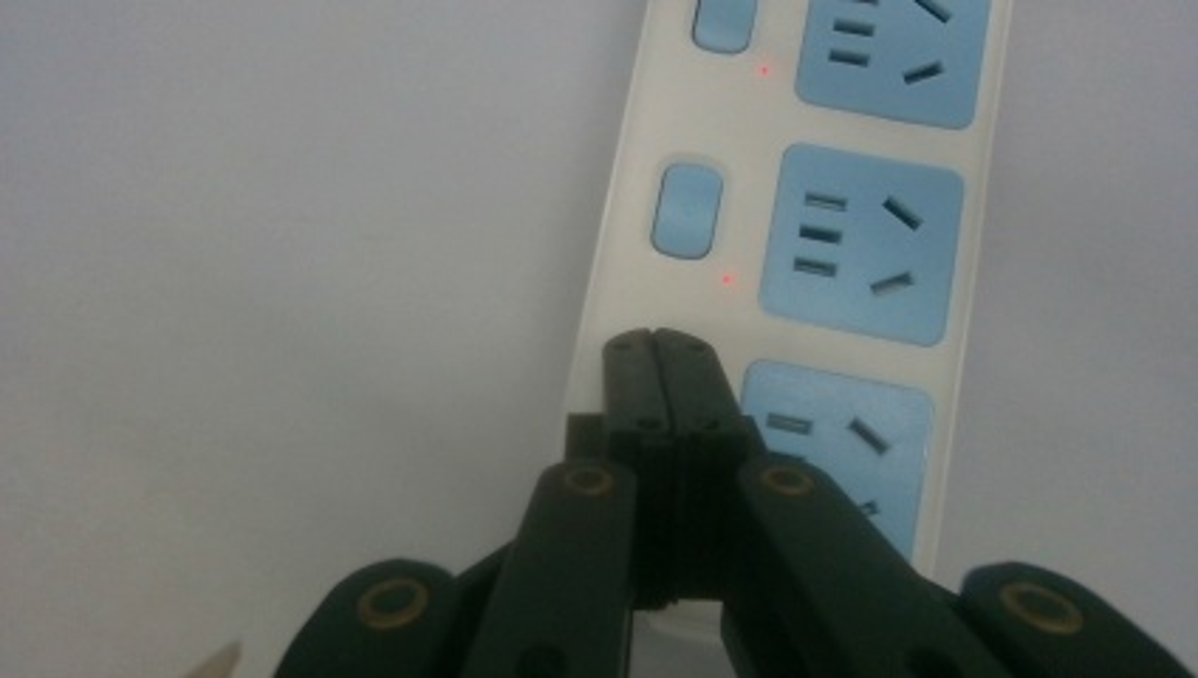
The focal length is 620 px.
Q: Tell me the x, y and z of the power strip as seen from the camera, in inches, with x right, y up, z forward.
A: (1.9, 0.7, 4.6)
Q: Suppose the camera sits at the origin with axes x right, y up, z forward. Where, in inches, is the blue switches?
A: (0.7, 1.0, 4.7)
